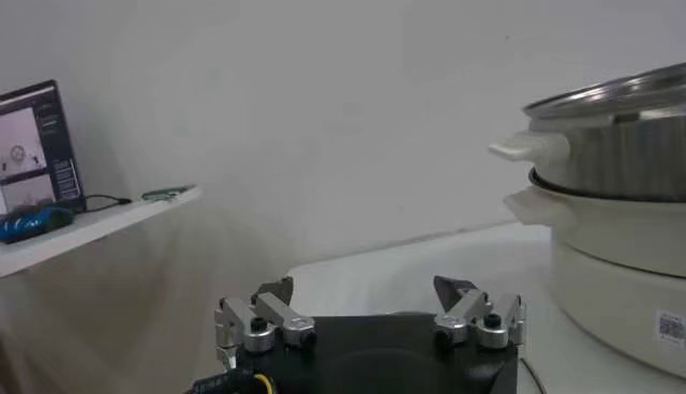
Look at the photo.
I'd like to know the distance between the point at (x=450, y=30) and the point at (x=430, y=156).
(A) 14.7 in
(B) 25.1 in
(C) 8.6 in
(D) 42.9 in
(C) 8.6 in
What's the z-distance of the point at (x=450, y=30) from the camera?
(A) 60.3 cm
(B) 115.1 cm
(A) 60.3 cm
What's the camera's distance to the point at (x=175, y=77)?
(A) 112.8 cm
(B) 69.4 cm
(B) 69.4 cm
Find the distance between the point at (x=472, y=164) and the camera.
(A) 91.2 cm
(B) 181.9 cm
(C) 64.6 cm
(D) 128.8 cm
(C) 64.6 cm
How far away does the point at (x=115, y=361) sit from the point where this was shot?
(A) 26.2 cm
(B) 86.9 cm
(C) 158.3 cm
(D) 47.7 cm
(B) 86.9 cm
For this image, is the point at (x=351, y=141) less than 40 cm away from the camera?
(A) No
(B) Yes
(A) No
